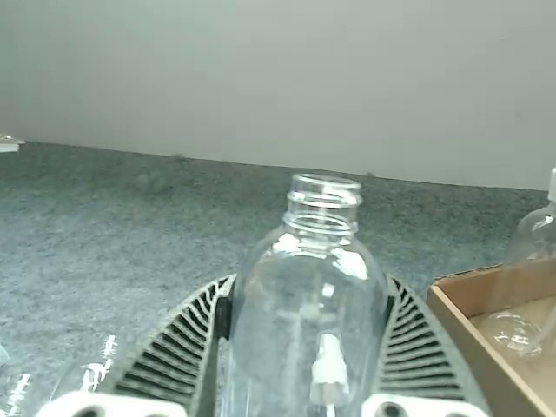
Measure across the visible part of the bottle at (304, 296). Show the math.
Actual size ≈ 5.2 cm
Edge pixels: (235, 293), (386, 300)
Size in the image = √((386 − 235)² + (300 − 293)²) = 151 px
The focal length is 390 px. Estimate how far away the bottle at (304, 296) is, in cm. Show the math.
Distance = focal length × actual size ÷ size in the image = 390 × 5.2 ÷ 151 = 13.4 cm
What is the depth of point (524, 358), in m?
0.252
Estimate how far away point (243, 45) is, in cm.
43.0
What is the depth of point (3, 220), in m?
0.391
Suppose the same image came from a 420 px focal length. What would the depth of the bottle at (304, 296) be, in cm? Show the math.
Distance = focal length × actual size ÷ size in the image = 420 × 5.2 ÷ 151 = 14.5 cm
